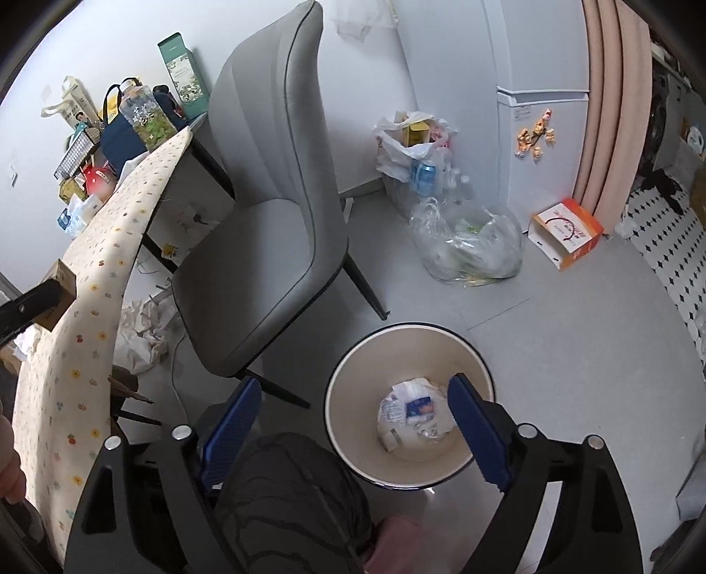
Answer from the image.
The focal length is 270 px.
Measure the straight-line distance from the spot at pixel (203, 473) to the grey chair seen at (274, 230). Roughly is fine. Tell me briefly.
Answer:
About 594 millimetres, straight-line.
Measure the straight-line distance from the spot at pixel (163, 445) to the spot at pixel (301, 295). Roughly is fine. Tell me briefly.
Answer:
About 441 millimetres, straight-line.
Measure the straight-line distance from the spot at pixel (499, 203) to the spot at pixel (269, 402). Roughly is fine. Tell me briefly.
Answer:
About 1030 millimetres, straight-line.
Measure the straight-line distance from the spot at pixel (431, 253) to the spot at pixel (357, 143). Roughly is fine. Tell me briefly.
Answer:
About 604 millimetres, straight-line.
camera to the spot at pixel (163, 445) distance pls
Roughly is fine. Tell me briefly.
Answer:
Maybe 63 millimetres.
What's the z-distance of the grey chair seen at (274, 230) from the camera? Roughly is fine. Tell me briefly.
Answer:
Somewhere near 596 millimetres.
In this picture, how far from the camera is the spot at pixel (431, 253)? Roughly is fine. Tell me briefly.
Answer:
Close to 824 millimetres.
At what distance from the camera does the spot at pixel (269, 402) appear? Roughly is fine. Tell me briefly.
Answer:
Estimated at 858 millimetres.
